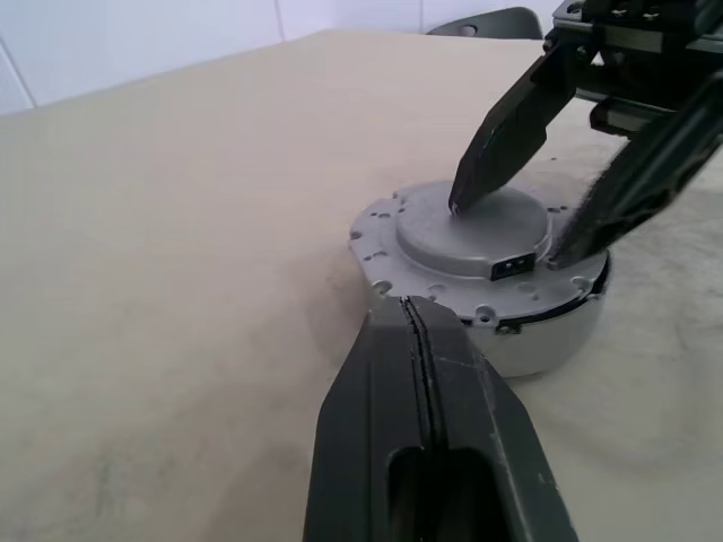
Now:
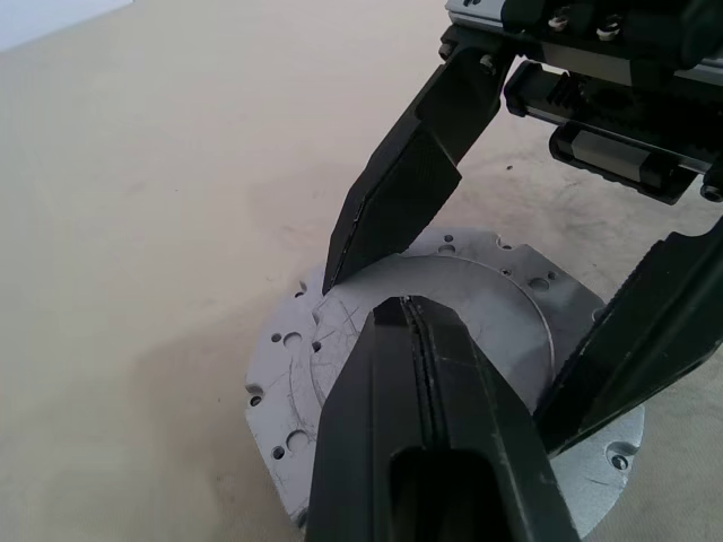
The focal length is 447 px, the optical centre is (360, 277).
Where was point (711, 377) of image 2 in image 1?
[666, 267]
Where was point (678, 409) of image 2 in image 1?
[640, 277]
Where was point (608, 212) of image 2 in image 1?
hidden
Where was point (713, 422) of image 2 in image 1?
[659, 283]
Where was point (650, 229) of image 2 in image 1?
hidden
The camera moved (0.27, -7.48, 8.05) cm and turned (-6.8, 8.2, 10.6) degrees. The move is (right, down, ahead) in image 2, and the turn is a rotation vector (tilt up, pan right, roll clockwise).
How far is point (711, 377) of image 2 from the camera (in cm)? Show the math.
Same point in image 1: (666, 267)
Lens distortion: small
Corrected for the turn = (666, 267) rotated by (6.8, -8.2, -10.6) degrees = (573, 170)
Shift in y = 170 − 377 = -207 px
Pixels from centre = 170 − 277 = -107 px
Depth = (focal length × move down − pixels from centre × move ahead) ÷ shift = (447 × (-7.48) − (-107) × 8.05) ÷ (-207) = (-3343.56 − (-861.35)) ÷ (-207) = -2482.21 ÷ (-207) = 12.0 cm
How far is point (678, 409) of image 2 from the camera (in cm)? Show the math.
Same point in image 1: (640, 277)
Lens distortion: small
Corrected for the turn = (640, 277) rotated by (6.8, -8.2, -10.6) degrees = (552, 183)
Shift in y = 183 − 409 = -226 px
Pixels from centre = 183 − 277 = -94 px
Depth = (focal length × move down − pixels from centre × move ahead) ÷ shift = (447 × (-7.48) − (-94) × 8.05) ÷ (-226) = (-3343.56 − (-756.7)) ÷ (-226) = -2586.86 ÷ (-226) = 11.4 cm
